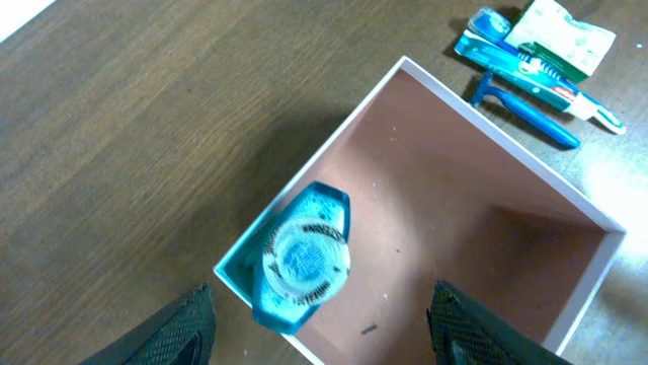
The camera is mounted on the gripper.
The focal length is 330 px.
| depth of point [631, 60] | 35.2 cm |
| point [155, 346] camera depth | 6.3 cm |
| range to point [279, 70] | 32.4 cm |
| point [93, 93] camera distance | 30.7 cm |
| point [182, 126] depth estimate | 30.6 cm |
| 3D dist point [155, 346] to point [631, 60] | 49.3 cm |
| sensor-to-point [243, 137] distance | 30.8 cm |
